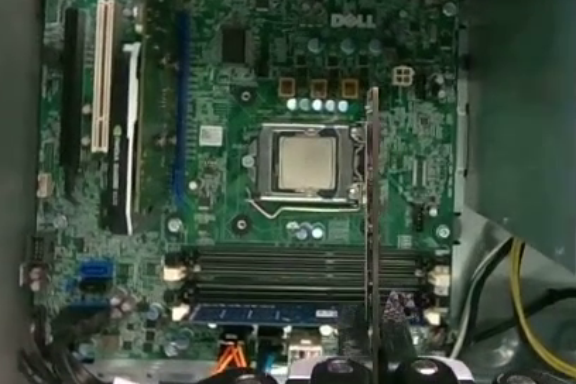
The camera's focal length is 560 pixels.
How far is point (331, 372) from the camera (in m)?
0.110
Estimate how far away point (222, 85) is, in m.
0.330
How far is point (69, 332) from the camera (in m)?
0.284
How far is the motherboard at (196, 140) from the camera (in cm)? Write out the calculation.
Physical span ≈ 24.5 cm
Opposite edges: (40, 129), (455, 159)
Span in pixels = √((455 − 40)² + (159 − 129)²) = 416 px
Depth = focal length × physical span ÷ span in pixels = 560 × 24.5 ÷ 416 = 33.0 cm
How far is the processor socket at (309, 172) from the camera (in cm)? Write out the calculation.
Physical span ≈ 4.5 cm
Opposite edges: (309, 124), (309, 202)
Span in pixels = 202 − 124 = 78 px
Depth = focal length × physical span ÷ span in pixels = 560 × 4.5 ÷ 78 = 32.3 cm
